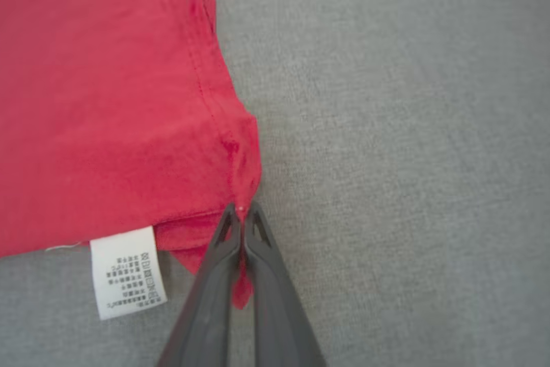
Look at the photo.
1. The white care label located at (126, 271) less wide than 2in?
Yes
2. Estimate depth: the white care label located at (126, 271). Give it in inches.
4in or so.
